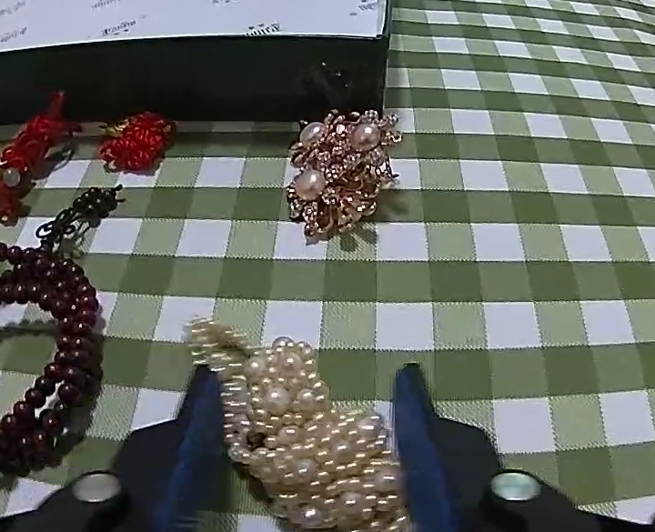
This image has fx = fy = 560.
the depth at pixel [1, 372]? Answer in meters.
Depth: 0.135 meters.
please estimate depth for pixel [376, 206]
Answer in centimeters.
17.0 centimeters from the camera.
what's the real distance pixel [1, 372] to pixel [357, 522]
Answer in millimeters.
It's about 103 millimeters.
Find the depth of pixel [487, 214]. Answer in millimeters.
Maybe 167 millimeters.
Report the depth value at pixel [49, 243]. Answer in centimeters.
Close to 15.7 centimeters.
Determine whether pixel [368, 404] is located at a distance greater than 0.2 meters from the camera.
No
